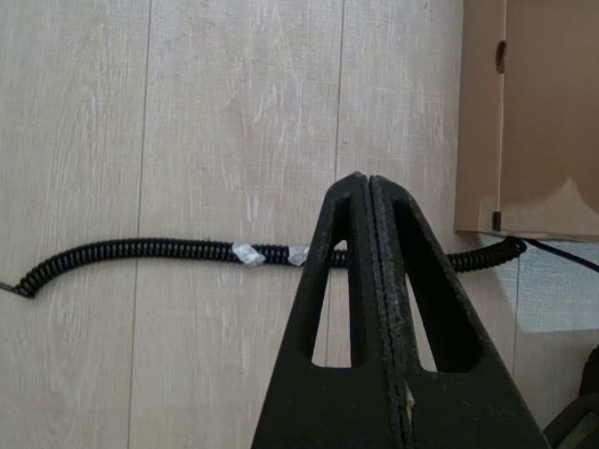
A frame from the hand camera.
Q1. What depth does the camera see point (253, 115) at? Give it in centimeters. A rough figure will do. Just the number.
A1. 64

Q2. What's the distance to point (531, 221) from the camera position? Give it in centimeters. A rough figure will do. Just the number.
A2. 64

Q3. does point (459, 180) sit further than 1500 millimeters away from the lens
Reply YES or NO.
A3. NO

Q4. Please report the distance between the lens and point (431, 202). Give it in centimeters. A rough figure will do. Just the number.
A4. 64

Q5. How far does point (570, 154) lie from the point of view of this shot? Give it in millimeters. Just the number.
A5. 637

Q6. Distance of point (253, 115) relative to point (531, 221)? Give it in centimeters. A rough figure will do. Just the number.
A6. 33

